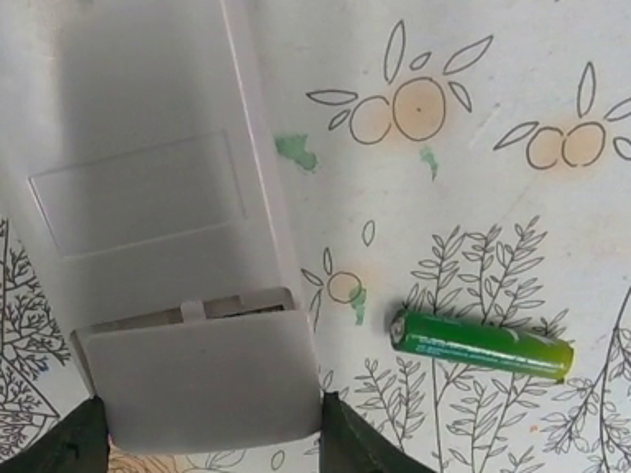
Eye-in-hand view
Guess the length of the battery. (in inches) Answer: 1.7 in
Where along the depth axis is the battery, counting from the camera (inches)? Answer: 6.0 in
